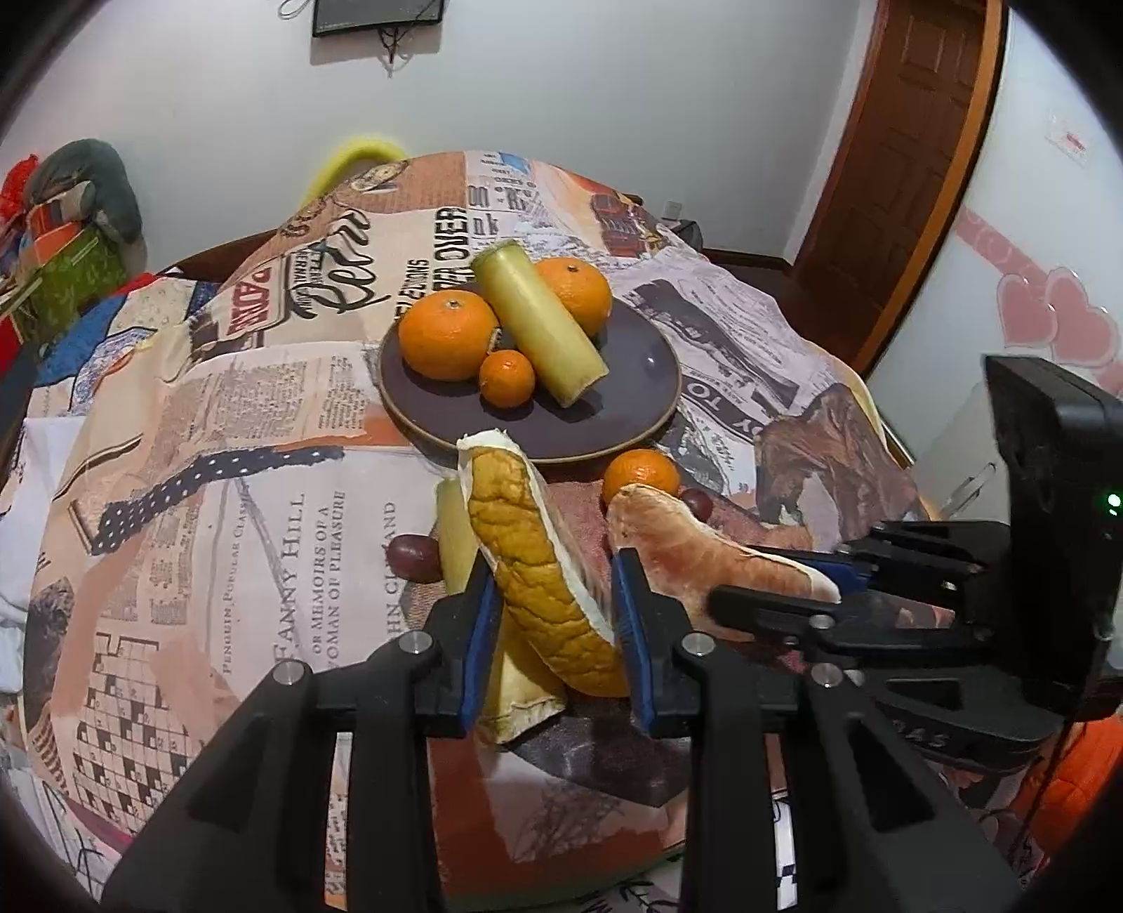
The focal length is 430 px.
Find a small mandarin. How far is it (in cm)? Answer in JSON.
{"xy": [507, 378], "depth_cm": 23.4}
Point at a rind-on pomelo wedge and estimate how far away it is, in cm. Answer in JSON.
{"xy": [541, 562], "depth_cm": 10.0}
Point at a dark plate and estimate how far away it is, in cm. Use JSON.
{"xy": [632, 394], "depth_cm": 27.0}
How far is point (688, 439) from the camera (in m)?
0.252
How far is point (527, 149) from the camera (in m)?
1.263
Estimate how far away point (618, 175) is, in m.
1.461
